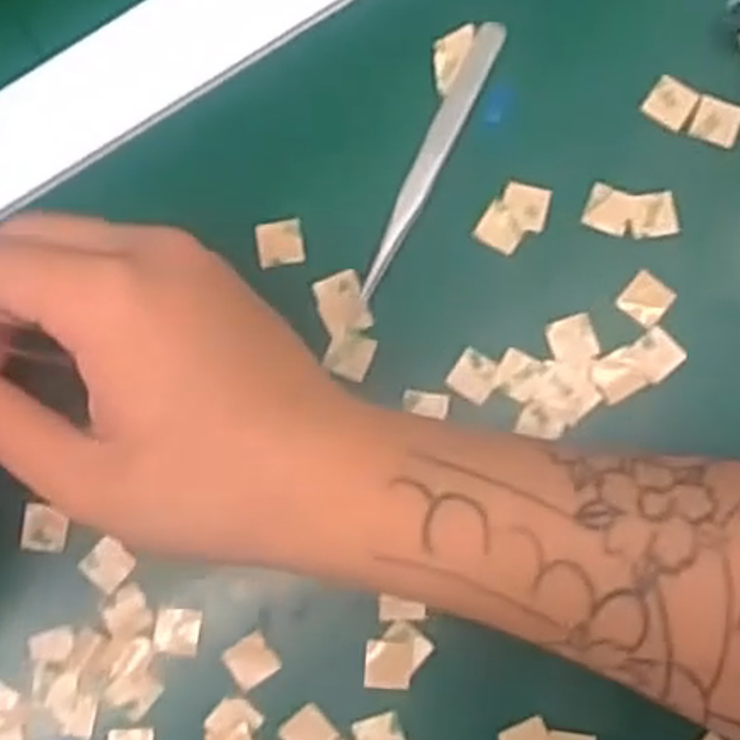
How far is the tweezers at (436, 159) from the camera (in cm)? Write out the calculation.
Edges: (501, 24), (362, 301)
Real size across the view ≈ 10.8 cm
Size in pixels = √((501 - 362)² + (301 - 24)²) = 310 px
Focal length ≈ 1080 px
Depth = focal length × real size / size in pixels = 1080 × 10.8 / 310 = 37.6 cm
